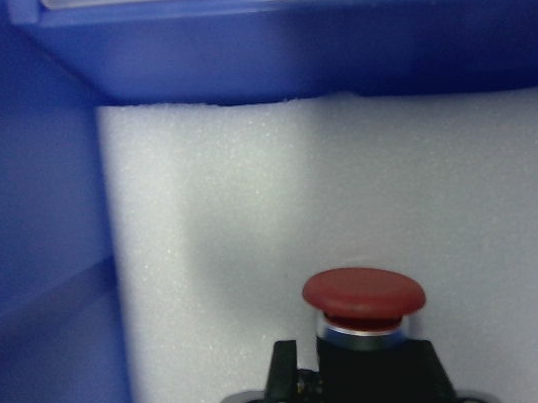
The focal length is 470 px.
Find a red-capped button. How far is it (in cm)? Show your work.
Pixel: (353, 296)
Edges: (305, 298), (425, 298)
Size in the image = 425 − 305 = 120 px
Physical size ≈ 3.9 cm
Distance = focal length × physical size ÷ size in the image = 470 × 3.9 ÷ 120 = 15.3 cm
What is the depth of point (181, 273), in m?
0.18
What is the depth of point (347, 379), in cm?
13.1
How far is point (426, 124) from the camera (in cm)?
16.9
